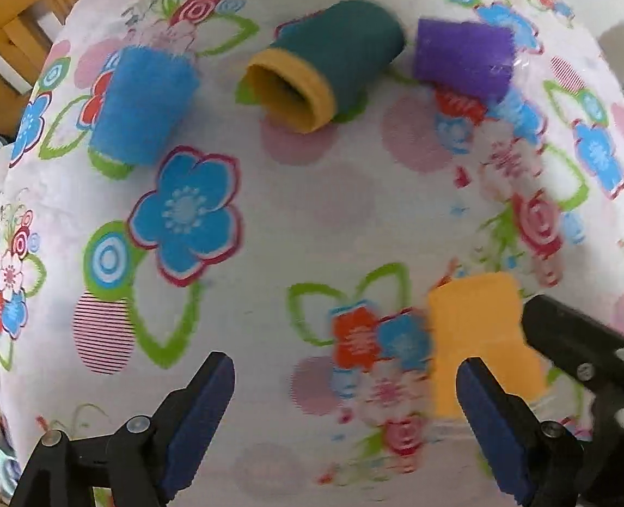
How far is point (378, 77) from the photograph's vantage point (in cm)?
24.3

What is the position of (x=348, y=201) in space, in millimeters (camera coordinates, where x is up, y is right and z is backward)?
(35, 24, -222)

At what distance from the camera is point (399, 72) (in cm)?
24.4

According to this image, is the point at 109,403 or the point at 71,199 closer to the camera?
the point at 109,403

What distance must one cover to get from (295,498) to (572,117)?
0.416m

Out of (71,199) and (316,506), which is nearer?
(316,506)

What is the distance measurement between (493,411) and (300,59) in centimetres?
20.0

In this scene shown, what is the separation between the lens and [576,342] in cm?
7.1

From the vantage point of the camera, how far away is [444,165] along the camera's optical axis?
22.7cm

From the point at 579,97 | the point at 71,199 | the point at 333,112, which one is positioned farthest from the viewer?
the point at 579,97

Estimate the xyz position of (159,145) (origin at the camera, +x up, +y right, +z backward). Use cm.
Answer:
(7.7, -10.9, -21.3)

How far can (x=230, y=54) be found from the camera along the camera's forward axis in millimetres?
248

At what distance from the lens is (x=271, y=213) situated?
220 mm

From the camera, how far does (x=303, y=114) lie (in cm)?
23.0

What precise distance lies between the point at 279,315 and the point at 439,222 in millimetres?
125

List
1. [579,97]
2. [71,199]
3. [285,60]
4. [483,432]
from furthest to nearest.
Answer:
[579,97], [71,199], [285,60], [483,432]

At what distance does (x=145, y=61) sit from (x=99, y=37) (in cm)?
19.9

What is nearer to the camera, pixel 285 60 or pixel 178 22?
pixel 285 60

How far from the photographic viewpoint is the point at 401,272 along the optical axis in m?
0.213

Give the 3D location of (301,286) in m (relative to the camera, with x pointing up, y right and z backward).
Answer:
(-0.021, -0.006, -0.211)

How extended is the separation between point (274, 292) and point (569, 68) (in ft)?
1.319

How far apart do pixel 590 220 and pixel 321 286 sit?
0.806ft

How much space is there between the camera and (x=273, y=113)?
23.3 cm
